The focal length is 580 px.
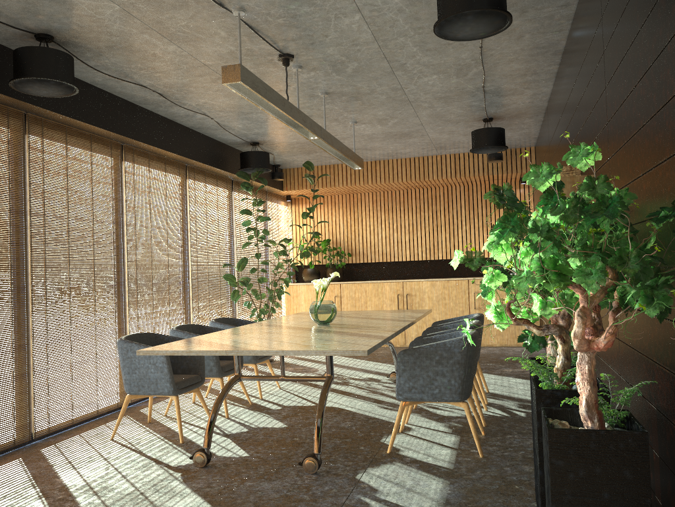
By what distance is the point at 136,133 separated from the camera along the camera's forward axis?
6740 millimetres

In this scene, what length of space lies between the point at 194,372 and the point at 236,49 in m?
3.10

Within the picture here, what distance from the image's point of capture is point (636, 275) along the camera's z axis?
1.99m

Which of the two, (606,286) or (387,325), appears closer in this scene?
(606,286)

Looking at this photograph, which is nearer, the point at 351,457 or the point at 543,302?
the point at 543,302

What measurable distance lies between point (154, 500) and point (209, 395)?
3.37 m

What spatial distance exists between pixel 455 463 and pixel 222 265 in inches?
224

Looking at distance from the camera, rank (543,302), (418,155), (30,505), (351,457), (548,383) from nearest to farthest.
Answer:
(543,302)
(548,383)
(30,505)
(351,457)
(418,155)

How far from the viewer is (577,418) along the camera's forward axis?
235cm

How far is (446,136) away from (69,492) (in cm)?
700

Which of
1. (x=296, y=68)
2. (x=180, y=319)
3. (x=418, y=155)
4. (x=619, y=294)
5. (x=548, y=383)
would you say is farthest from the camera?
(x=418, y=155)

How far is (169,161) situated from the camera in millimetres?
7900

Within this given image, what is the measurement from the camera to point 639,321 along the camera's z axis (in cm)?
300

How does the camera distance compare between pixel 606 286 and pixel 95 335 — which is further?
pixel 95 335

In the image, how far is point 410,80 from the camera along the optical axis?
6274 mm

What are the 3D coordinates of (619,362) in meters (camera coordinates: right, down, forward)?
(1.72, 0.67, 3.56)

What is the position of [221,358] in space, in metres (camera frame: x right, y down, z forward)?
(-1.34, 1.20, 6.72)

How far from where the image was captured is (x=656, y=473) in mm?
2792

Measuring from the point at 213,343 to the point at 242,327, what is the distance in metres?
1.42

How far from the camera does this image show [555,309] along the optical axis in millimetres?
2426

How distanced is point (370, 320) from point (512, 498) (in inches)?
114

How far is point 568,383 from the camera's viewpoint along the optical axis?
9.35 ft

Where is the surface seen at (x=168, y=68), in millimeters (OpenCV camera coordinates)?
(-1634, -1786, 5648)
